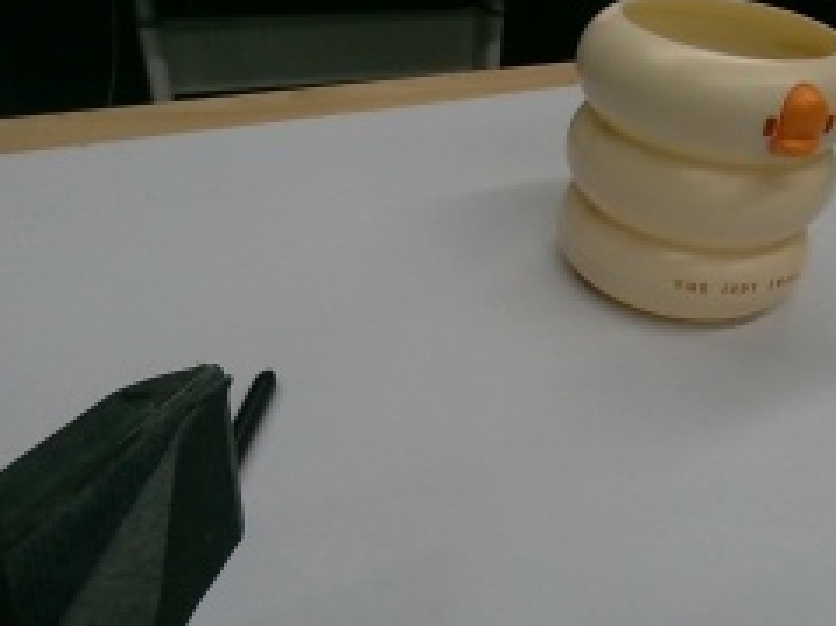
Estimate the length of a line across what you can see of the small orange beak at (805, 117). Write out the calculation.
Real size ≈ 2.1 cm
Endpoints: (783, 152), (821, 93)
Size in the image = √((821 − 783)² + (152 − 93)²) = 70 px
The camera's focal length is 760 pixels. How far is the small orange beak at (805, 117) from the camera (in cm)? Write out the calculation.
Distance = focal length × real size / size in the image = 760 × 2.1 / 70 = 22.8 cm
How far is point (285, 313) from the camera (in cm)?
27.6
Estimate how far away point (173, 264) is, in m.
0.293
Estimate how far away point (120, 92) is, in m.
1.483
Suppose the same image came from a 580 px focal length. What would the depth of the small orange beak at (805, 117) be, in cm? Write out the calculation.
Distance = focal length × real size / size in the image = 580 × 2.1 / 70 = 17.4 cm
